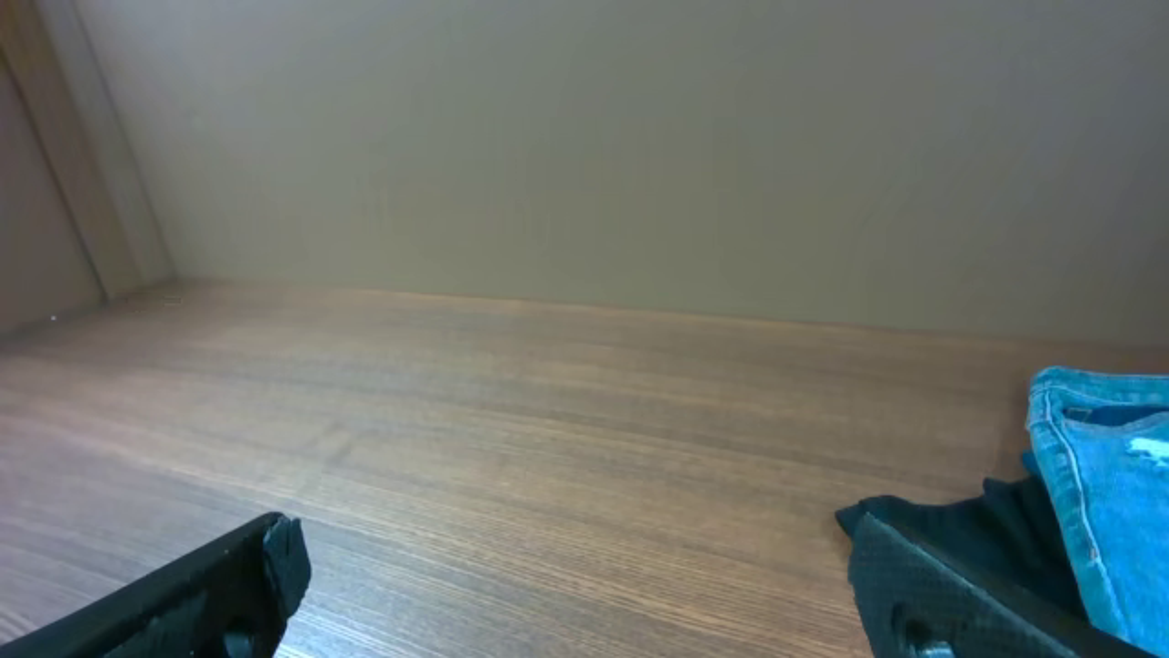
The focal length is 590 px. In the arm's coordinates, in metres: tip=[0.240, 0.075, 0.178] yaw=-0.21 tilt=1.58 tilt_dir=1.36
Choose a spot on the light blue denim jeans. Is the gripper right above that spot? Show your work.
Light blue denim jeans: at (1098, 419)
Spot straight below the gripper: below the image
Offset right in the image: about 0.322 m
Offset up in the image: about 0.250 m
Image right, in the arm's axes = (cos(yaw), sin(yaw)) = (cos(-0.21), sin(-0.21)) = (0.978, -0.208)
Image up, in the arm's axes = (-sin(yaw), cos(yaw)) = (0.208, 0.978)
Move = offset right * image right + offset up * image up = 0.322 * (0.978, -0.208) + 0.250 * (0.208, 0.978) = (0.367, 0.178) m
New position = tip + move = (0.240, 0.075) + (0.367, 0.178) = (0.607, 0.253) m
Length of the move = sqrt(0.367^2 + 0.178^2) = 0.408 m
Lined up (within 0.02 m)? 0.408 >= 0.02, so no
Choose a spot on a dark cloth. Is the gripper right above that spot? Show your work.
Dark cloth: at (996, 529)
Spot straight below the gripper: below the image
Offset right in the image: about 0.217 m
Offset up in the image: about 0.179 m
Image right, in the arm's axes = (cos(yaw), sin(yaw)) = (cos(-0.21), sin(-0.21)) = (0.978, -0.208)
Image up, in the arm's axes = (-sin(yaw), cos(yaw)) = (0.208, 0.978)
Move = offset right * image right + offset up * image up = 0.217 * (0.978, -0.208) + 0.179 * (0.208, 0.978) = (0.249, 0.130) m
New position = tip + move = (0.240, 0.075) + (0.249, 0.130) = (0.489, 0.205) m
Length of the move = sqrt(0.249^2 + 0.130^2) = 0.281 m
Lined up (within 0.02 m)? 0.281 >= 0.02, so no
